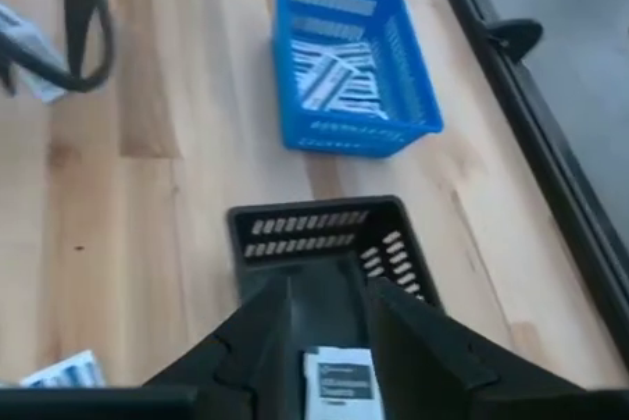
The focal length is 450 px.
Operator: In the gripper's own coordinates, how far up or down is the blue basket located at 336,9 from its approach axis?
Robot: Up: 8.6 centimeters
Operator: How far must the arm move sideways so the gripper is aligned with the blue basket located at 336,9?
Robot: Right: 3.2 centimeters
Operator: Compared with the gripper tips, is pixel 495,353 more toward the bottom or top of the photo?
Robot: Bottom
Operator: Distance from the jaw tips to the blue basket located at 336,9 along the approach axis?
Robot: 32.9 centimeters
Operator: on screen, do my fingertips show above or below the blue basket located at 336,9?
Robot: Below
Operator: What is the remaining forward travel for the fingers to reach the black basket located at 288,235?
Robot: 15.4 centimeters
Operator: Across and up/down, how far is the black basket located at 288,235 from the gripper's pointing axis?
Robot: Left: 1.0 centimeters; down: 5.0 centimeters
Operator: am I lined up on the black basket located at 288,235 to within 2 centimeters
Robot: No
